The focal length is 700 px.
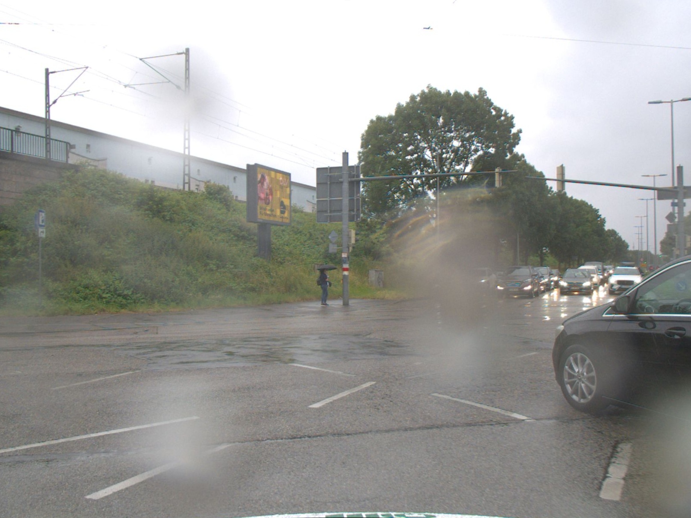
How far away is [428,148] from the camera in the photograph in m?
48.4

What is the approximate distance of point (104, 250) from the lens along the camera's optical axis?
1099 inches

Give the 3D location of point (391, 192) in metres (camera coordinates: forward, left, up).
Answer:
(49.66, -3.23, 4.50)

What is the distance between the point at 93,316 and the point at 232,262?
29.9ft

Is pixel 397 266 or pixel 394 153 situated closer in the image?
pixel 394 153

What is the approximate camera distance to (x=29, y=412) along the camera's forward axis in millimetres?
7143

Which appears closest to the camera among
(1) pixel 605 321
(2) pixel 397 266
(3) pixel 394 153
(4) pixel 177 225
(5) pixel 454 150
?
(1) pixel 605 321

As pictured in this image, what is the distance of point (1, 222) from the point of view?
29.2 metres

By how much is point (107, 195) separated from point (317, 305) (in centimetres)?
1118

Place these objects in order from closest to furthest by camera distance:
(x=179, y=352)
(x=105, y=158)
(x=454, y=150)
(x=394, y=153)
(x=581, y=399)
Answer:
(x=581, y=399) → (x=179, y=352) → (x=454, y=150) → (x=394, y=153) → (x=105, y=158)

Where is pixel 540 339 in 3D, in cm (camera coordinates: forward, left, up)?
(1246, -349, -138)

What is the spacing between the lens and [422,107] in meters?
47.2

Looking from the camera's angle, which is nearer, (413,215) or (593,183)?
(593,183)

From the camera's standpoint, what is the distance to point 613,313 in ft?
21.5

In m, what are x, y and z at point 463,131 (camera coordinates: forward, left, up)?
(45.80, -7.72, 7.96)

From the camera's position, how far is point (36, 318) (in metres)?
23.5

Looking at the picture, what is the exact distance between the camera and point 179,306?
27.1 meters

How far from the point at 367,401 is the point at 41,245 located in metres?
20.2

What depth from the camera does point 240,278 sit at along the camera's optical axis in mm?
30795

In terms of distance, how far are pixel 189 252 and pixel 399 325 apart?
602 inches

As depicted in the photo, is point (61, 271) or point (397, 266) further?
point (397, 266)

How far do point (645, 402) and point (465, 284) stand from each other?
3089cm

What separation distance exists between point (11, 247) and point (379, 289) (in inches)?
873
